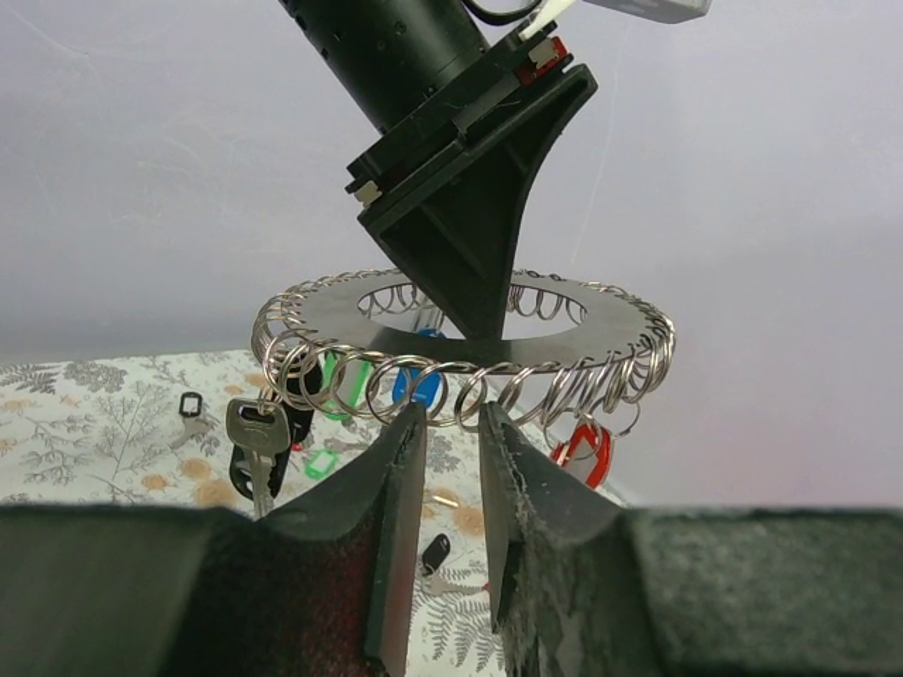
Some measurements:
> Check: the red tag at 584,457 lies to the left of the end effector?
No
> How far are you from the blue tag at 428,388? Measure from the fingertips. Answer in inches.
It's 0.4 inches.
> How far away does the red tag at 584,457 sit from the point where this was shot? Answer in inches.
It's roughly 6.7 inches from the lens.
